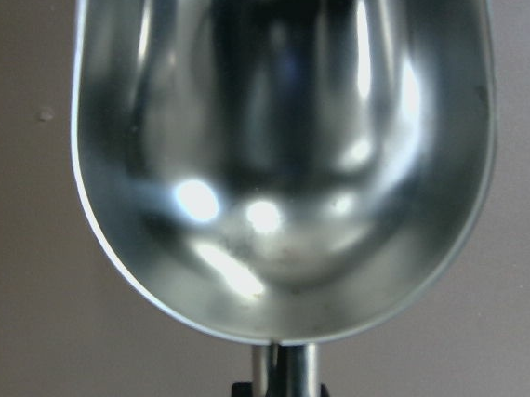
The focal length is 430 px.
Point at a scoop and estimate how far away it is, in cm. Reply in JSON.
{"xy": [283, 117], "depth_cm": 14.1}
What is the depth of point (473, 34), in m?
0.134
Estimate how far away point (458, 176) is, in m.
0.132
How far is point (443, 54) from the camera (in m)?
0.138
